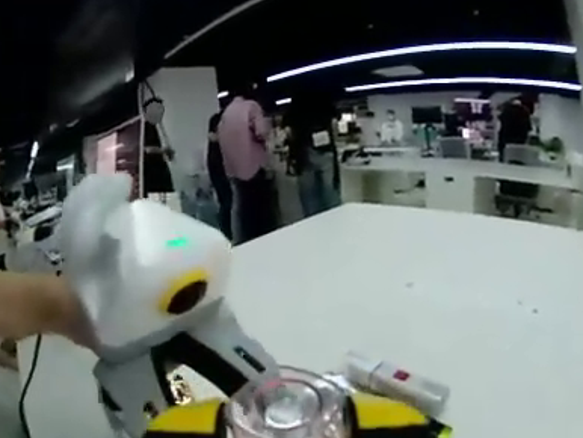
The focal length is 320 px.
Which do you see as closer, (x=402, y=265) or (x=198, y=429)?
(x=198, y=429)

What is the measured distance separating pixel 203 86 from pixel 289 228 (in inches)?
178.91

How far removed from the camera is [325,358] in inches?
13.93

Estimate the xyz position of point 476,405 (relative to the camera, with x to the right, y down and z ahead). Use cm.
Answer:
(18.7, 17.9, 23.6)

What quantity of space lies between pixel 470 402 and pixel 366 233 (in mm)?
591

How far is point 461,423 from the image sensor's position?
0.220 metres

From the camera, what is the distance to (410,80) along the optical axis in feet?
15.641

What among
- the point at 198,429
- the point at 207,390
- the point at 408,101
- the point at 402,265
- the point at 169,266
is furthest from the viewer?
the point at 408,101

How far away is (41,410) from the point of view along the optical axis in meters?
0.255

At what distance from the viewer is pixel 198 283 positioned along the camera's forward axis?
13.0 cm

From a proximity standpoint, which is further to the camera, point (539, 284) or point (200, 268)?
point (539, 284)

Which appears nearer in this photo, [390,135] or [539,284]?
[539,284]

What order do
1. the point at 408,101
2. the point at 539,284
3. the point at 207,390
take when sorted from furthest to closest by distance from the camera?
the point at 408,101 → the point at 539,284 → the point at 207,390

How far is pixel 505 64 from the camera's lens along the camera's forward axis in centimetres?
382.3

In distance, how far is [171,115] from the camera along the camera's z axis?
173.27 inches

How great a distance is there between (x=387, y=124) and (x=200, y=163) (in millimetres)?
3153

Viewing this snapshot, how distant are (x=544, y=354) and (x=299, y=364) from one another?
31.6 cm

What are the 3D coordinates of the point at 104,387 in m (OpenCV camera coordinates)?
(-0.094, 0.081, 0.123)

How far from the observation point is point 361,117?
5342 mm

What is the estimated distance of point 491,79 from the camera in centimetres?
405.2

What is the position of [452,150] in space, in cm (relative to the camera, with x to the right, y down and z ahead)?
(203.3, -92.4, 362.8)

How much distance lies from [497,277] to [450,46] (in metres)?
4.660

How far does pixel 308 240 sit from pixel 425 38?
15.147ft
